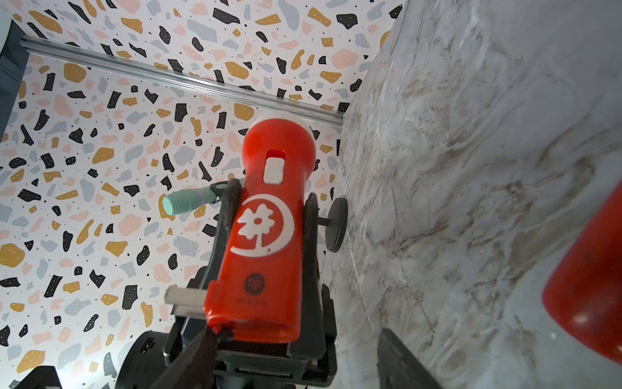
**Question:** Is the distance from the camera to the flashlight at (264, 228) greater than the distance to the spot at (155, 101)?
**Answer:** No

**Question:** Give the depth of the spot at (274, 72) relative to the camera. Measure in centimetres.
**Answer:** ~67.5 centimetres

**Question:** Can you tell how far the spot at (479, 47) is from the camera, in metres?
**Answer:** ~0.230 metres

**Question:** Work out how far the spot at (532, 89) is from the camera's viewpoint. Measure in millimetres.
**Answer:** ~173 millimetres

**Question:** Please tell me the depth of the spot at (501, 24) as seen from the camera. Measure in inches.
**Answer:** ~8.3 inches

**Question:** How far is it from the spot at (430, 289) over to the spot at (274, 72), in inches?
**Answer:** ~24.7 inches

